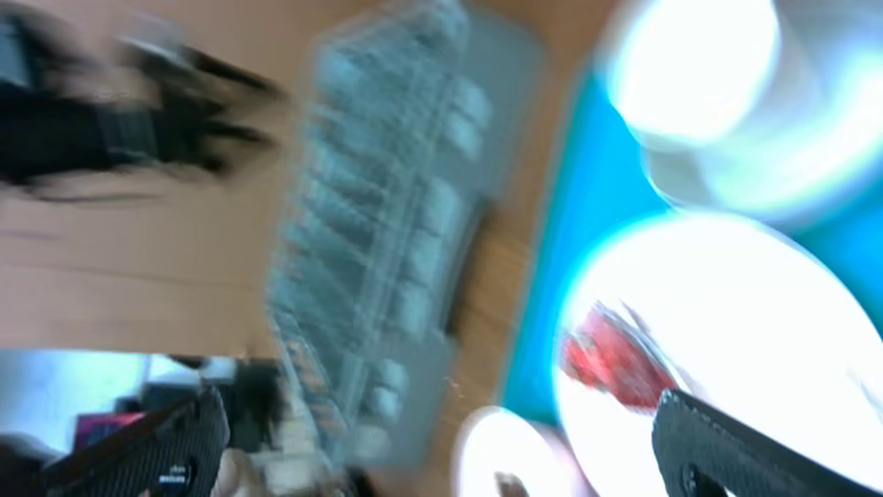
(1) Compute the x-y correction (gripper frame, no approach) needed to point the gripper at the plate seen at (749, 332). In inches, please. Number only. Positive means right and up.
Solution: 6.8, -2.9
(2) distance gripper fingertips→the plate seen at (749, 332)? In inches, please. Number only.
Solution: 9.1
